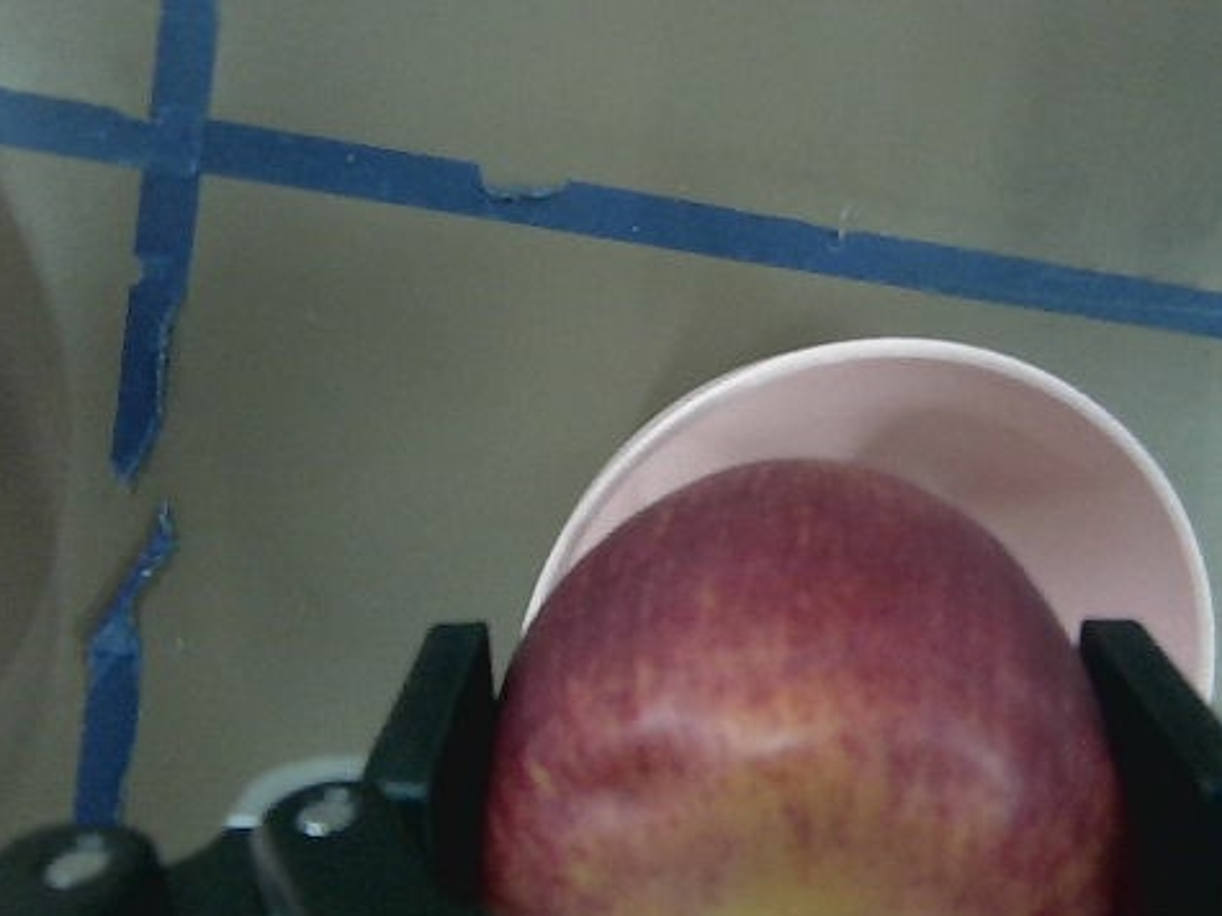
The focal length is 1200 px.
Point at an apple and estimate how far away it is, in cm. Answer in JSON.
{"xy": [803, 770], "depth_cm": 11.4}
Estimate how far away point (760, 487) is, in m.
0.144
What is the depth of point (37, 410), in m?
0.220
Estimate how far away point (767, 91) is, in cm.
23.1
